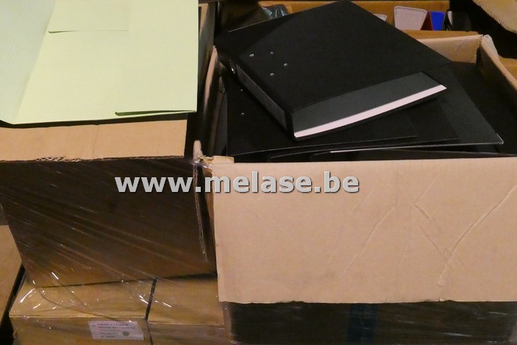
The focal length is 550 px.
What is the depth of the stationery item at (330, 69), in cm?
96.9
